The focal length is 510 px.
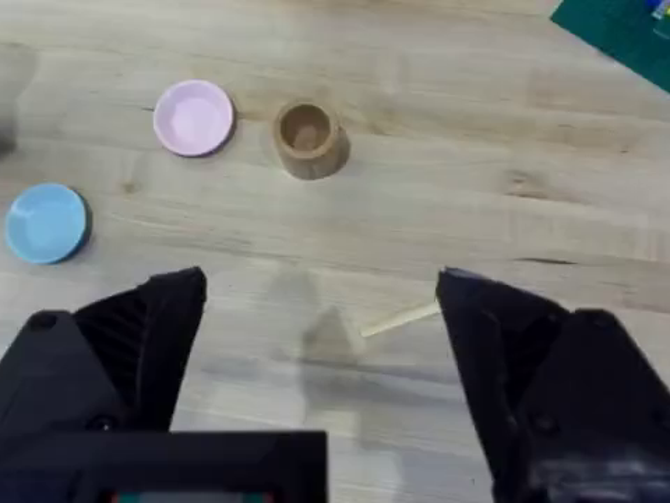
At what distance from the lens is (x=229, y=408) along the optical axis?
1.505 ft

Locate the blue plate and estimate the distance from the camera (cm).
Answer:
(49, 222), 48.8 cm

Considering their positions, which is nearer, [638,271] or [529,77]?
[638,271]

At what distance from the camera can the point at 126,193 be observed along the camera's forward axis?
1.624ft

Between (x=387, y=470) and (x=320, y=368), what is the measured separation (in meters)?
0.104

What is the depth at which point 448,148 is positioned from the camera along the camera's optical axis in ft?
1.619

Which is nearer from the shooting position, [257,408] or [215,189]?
[257,408]

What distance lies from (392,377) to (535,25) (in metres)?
0.373

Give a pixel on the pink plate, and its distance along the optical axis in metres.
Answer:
(194,115), 0.501 metres

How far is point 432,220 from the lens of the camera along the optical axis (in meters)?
0.482

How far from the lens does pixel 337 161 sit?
0.473 metres

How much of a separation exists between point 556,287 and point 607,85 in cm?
20.5

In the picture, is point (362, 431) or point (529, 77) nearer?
point (362, 431)

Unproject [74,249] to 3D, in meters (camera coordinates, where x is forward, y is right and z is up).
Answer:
(0.480, -0.249, 0.002)

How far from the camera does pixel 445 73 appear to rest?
1.663 ft

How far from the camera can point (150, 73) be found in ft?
1.691

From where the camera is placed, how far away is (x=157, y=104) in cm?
49.7

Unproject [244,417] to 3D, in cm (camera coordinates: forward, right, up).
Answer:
(45.7, -8.1, -14.8)

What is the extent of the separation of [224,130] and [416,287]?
9.37 inches
